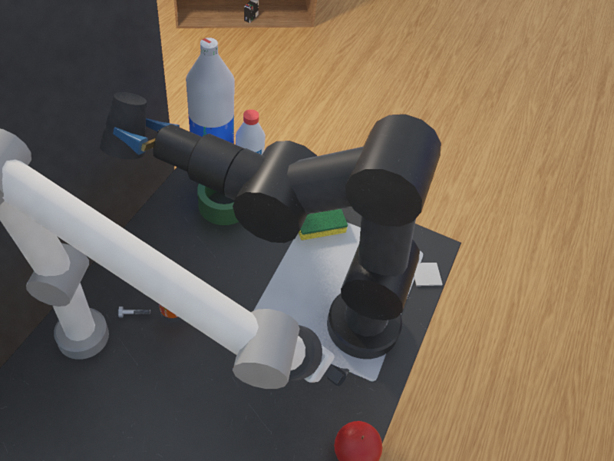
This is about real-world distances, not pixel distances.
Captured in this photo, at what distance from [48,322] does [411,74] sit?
2.006 meters

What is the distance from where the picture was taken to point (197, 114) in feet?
3.728

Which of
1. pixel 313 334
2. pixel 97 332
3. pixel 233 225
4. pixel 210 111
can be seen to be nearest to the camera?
pixel 313 334

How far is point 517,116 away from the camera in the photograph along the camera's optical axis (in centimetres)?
253.6

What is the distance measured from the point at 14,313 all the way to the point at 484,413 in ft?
4.099

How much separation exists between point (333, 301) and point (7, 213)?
556mm

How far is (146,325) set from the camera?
1.060 m

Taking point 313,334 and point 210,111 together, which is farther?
point 210,111

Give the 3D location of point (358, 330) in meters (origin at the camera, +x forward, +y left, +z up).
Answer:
(1.040, -0.087, -0.171)

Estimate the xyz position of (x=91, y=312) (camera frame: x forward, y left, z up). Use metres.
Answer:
(1.027, 0.362, -0.137)

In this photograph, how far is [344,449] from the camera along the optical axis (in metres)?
0.905

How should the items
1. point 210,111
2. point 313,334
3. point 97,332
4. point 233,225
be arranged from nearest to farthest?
point 313,334
point 97,332
point 210,111
point 233,225

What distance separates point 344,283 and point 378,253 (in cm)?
9.2

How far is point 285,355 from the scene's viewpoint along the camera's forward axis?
26.61 inches

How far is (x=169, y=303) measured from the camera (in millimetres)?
686

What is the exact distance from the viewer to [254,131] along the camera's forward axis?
116.7 cm

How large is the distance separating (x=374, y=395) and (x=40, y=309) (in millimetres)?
682

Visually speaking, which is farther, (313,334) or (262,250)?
(262,250)

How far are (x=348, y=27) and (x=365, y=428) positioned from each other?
2258 mm

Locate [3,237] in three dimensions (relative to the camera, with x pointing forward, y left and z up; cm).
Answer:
(102.2, 50.8, -1.1)

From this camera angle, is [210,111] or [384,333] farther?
[210,111]

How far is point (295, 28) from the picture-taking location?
2762 mm

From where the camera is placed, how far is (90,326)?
38.93 inches
